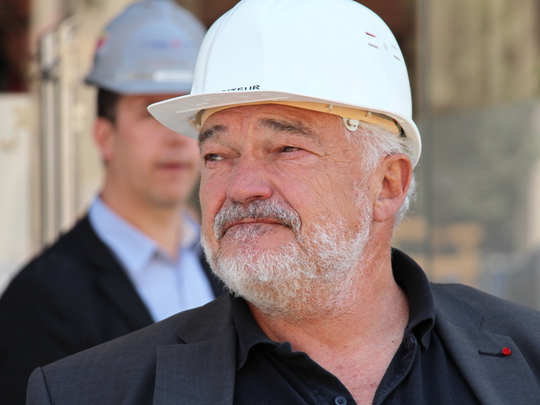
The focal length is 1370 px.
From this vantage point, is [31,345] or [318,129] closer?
[318,129]

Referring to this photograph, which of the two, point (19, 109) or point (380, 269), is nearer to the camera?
point (380, 269)

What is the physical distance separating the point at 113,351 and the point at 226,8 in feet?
20.3

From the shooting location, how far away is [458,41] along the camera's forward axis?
10.7 metres

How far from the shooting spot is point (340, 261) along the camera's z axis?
4.39 metres

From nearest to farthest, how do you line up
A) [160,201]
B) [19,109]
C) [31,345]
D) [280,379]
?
[280,379]
[31,345]
[160,201]
[19,109]

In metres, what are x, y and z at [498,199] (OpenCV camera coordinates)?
(1.77, -0.02, 10.55)

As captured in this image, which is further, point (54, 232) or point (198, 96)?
point (54, 232)

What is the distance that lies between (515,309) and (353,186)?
0.77m

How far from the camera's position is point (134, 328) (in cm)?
635

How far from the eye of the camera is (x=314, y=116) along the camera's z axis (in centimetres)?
440

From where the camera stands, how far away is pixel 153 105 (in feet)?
15.7

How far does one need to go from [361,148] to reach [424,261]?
6.22 metres

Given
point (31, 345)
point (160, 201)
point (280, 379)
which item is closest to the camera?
point (280, 379)

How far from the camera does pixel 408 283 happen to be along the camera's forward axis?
15.9 ft

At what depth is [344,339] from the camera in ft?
14.7

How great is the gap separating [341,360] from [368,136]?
0.76 metres

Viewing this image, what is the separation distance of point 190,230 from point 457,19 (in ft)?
11.4

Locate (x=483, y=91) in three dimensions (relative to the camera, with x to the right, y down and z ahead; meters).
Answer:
(1.67, -0.87, 10.72)

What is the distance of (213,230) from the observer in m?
4.43

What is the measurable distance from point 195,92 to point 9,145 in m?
5.42

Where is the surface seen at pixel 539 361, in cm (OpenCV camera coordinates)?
(86, 51, 435)

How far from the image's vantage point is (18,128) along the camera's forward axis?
9964 mm
